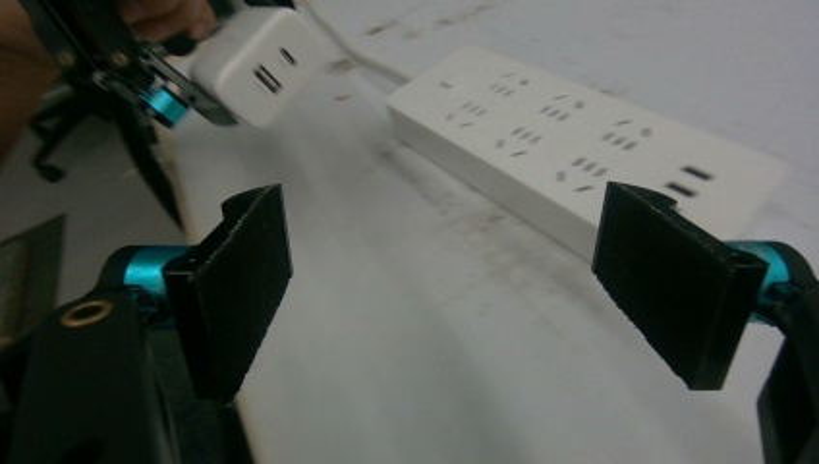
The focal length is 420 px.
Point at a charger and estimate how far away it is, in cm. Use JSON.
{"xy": [254, 66], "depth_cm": 18.4}
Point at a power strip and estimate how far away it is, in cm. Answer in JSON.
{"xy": [536, 138], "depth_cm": 23.6}
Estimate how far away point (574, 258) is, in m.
0.217
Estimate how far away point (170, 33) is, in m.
0.248
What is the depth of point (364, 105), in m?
0.344
